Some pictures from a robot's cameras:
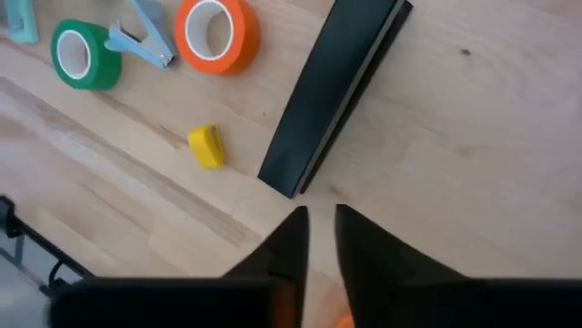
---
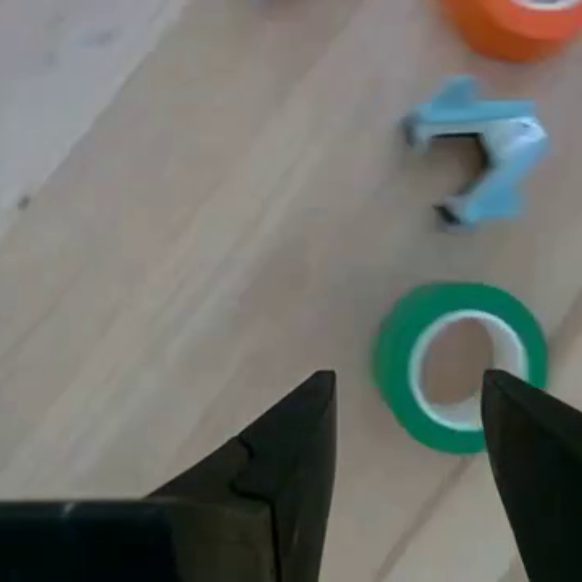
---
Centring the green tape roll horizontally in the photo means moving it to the left.
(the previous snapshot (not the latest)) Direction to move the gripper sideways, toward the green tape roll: left.
